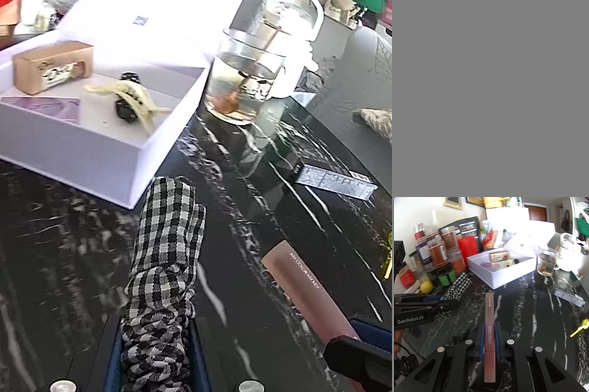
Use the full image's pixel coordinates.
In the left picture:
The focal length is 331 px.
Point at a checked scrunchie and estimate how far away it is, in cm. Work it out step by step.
Location: (163, 307)
Edge pixels: (123, 313), (195, 315)
Size in the image = √((195 − 123)² + (315 − 313)²) = 72 px
Actual size ≈ 2.5 cm
Depth = focal length × actual size ÷ size in the image = 331 × 2.5 ÷ 72 = 11.5 cm
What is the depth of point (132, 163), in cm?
23.4
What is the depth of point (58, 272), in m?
0.215
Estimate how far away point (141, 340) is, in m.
0.102
